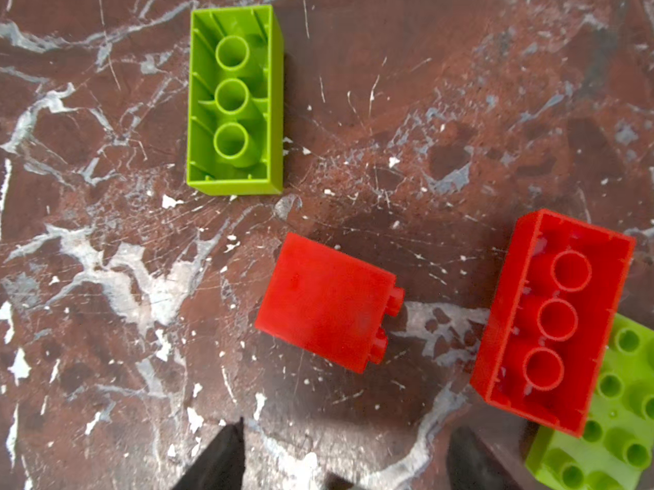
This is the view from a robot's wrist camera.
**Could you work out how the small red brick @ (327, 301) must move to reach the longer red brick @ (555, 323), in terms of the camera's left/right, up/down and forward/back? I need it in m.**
Right by 0.079m, then down by 0.008m, then forward by 0.007m.

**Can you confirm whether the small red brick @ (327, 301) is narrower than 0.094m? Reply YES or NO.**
YES.

